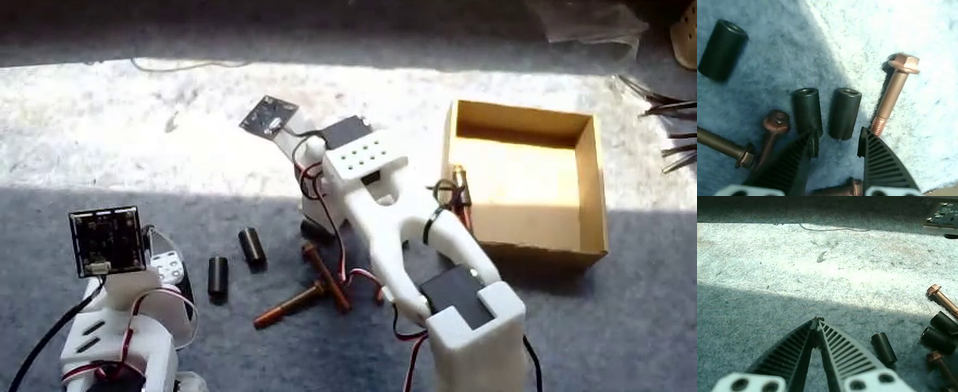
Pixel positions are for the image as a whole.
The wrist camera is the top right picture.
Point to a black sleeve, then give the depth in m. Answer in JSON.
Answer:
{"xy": [844, 113], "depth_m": 0.124}

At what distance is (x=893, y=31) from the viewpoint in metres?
0.120

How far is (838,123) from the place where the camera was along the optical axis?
0.420 feet

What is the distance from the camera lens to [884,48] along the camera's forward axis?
0.124 metres

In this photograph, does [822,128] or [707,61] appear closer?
[707,61]

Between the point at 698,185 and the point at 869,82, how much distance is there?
170 millimetres

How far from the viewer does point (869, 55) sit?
126 millimetres

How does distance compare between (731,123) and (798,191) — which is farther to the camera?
(731,123)

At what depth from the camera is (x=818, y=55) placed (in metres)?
0.126

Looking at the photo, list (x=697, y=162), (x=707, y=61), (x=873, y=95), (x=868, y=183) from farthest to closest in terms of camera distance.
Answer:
(x=697, y=162), (x=873, y=95), (x=707, y=61), (x=868, y=183)

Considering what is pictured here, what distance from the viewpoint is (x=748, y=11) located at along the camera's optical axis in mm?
117

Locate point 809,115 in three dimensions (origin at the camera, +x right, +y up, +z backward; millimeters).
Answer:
(-12, -11, -125)

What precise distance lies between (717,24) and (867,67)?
0.094 metres

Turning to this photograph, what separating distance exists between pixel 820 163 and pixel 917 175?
8.5cm

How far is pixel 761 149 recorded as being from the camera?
5.54 inches

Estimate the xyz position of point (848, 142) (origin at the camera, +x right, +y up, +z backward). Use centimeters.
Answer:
(1.7, -3.5, -14.9)

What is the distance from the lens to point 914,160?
0.506 ft

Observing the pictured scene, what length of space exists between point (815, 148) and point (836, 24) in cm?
7.9
